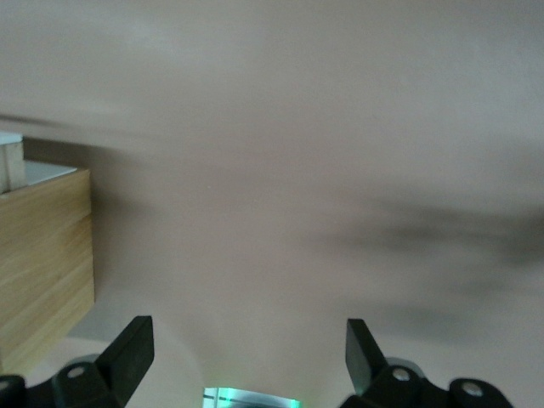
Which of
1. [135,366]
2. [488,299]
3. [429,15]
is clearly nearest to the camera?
[135,366]

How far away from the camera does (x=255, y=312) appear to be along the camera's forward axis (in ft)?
1.898

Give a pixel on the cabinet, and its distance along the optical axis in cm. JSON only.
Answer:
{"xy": [42, 264], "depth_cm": 44.1}

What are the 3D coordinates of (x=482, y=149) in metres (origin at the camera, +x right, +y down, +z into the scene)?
(0.301, -0.081, 0.472)

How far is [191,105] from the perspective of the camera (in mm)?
472

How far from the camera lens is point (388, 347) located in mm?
585

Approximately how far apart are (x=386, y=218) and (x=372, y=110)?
6.49 inches

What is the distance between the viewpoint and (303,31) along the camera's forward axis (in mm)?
435

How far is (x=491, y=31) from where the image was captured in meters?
0.424

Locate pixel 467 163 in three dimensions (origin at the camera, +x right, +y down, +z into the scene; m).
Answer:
(0.283, -0.061, 0.480)

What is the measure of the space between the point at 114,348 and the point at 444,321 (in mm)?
588

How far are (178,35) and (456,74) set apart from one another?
38.0cm

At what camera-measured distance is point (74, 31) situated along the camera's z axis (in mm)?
449

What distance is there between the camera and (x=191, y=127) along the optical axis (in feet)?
1.582

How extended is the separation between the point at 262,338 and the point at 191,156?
0.346m

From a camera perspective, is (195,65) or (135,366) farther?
(195,65)

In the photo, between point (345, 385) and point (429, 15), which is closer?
point (429, 15)

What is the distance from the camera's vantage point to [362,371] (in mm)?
124
